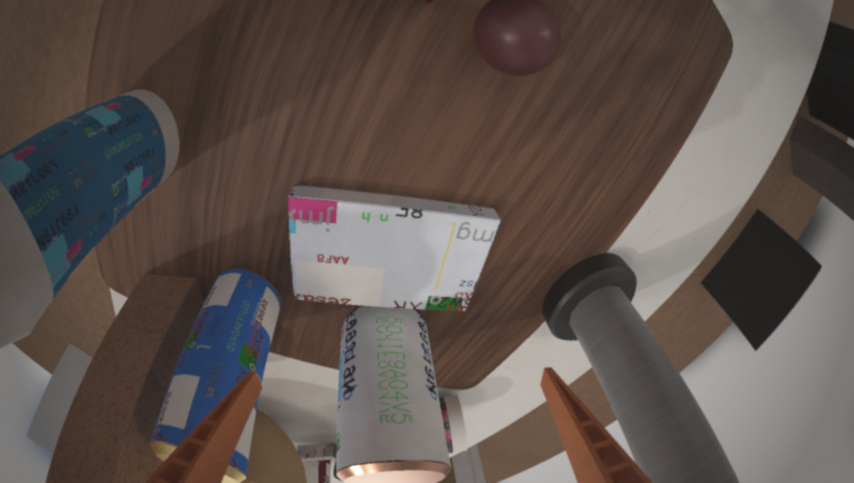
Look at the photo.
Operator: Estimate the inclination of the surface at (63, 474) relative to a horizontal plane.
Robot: 90°
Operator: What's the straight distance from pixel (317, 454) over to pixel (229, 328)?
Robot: 35 centimeters
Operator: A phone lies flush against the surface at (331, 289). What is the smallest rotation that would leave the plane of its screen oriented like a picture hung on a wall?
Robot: 90°
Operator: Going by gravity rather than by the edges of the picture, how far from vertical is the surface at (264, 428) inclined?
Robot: 35°
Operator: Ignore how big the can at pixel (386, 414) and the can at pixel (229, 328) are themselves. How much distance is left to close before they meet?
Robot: 5 centimeters
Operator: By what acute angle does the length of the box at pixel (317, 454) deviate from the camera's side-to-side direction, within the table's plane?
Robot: 19°
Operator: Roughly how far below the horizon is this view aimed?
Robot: 54°
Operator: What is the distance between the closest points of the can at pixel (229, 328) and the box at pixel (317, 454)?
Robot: 29 centimeters
